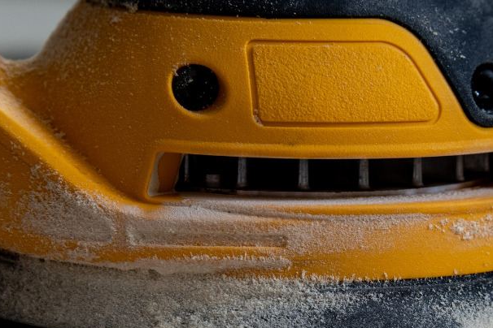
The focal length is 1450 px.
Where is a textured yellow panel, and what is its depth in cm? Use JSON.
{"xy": [339, 84], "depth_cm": 28.2}
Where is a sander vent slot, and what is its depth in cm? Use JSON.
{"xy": [340, 174], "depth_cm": 29.9}
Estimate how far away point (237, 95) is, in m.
0.281
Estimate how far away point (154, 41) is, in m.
0.285
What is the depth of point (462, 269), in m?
0.294
